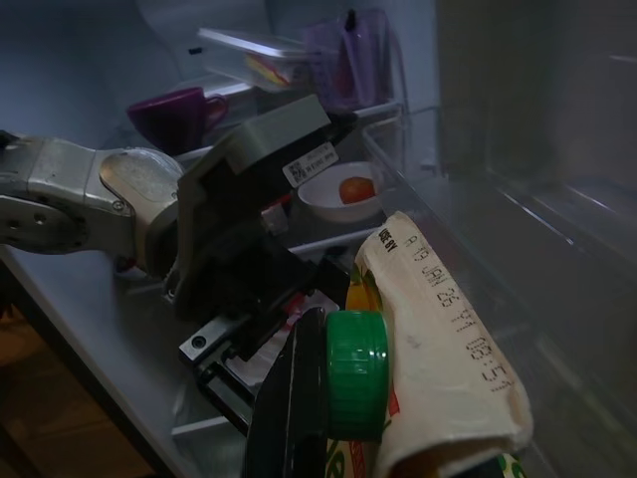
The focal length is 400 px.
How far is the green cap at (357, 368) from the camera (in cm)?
7.5
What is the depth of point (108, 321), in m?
0.53
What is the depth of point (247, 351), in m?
0.18
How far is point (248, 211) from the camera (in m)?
0.14
